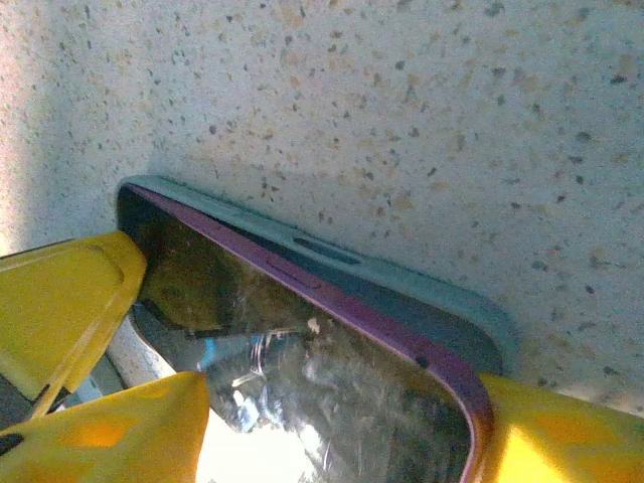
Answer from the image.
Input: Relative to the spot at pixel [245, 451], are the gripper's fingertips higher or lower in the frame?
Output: higher
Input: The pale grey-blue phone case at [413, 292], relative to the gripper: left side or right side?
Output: right
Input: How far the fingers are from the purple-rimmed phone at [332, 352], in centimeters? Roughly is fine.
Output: 1
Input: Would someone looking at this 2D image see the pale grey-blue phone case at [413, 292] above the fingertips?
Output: yes
